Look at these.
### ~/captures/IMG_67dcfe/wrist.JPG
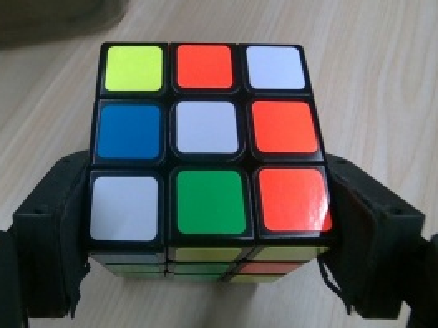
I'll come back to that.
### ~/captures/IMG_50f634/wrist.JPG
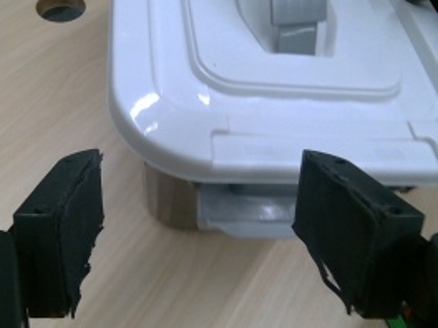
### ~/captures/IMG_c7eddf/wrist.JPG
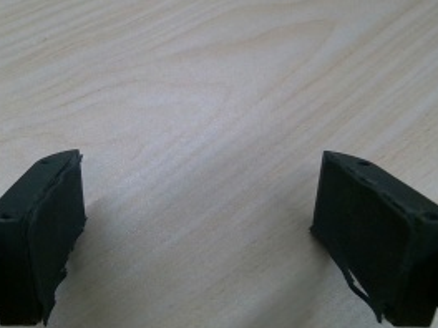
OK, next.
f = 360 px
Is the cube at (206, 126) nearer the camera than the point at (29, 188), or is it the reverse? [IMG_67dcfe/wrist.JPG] I'd say the cube at (206, 126).
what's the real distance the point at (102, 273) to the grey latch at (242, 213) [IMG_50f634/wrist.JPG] It's about 0.122 m.
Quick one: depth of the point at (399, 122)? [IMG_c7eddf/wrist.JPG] Roughly 0.134 m from the viewpoint.
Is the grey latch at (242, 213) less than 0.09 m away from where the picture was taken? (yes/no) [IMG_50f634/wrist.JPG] No.
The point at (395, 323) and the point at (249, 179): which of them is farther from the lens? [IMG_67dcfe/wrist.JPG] The point at (395, 323) is the farther one.
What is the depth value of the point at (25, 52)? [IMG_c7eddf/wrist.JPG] Approximately 0.130 m.
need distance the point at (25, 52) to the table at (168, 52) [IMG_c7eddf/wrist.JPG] 0.055 m
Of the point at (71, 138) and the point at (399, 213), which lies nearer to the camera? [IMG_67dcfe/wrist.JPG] I'd say the point at (399, 213).
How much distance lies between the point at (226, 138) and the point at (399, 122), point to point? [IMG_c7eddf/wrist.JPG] Straight line: 0.061 m.
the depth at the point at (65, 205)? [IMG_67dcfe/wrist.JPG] Depth: 0.067 m.
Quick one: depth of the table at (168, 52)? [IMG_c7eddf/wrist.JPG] Depth: 0.138 m.
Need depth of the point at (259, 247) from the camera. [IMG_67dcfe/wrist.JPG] Depth: 0.079 m.
